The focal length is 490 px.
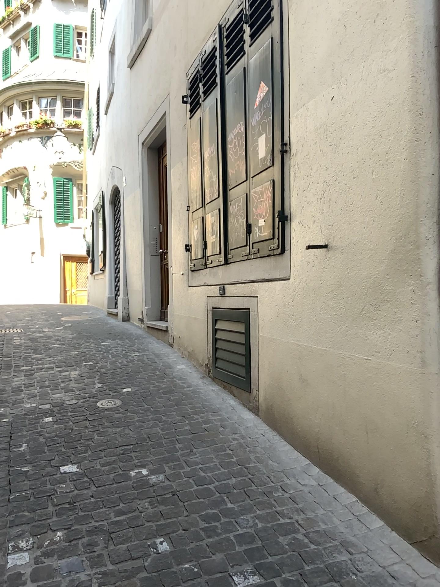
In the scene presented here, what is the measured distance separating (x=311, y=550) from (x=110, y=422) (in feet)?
5.98

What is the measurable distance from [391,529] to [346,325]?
0.95 m

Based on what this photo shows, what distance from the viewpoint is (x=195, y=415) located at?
3594 millimetres

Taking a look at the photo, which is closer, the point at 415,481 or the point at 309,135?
the point at 415,481

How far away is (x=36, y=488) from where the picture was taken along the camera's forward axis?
256 centimetres

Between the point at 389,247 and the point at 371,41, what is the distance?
3.12 feet

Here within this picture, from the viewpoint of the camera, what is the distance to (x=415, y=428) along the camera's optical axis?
2049 millimetres

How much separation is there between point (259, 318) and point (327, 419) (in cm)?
102

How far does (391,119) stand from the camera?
2.12m

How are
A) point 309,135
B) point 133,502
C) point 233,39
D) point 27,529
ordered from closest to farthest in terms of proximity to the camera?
point 27,529 < point 133,502 < point 309,135 < point 233,39

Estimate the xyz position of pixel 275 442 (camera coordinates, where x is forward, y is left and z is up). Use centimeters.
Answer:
(311, -34, -95)

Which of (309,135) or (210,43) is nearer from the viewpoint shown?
(309,135)

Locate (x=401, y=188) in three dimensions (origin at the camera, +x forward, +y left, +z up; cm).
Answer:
(208, -76, 44)

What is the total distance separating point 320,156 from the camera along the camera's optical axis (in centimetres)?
265

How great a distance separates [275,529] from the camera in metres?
2.21

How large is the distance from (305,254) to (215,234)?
155 centimetres

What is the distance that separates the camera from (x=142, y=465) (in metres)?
2.81

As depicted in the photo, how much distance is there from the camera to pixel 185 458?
9.50 ft

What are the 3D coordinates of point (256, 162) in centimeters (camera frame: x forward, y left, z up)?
(348, -25, 91)

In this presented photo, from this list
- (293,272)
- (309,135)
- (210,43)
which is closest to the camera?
(309,135)

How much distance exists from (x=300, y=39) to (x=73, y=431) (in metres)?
2.85

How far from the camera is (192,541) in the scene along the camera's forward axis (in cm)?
213
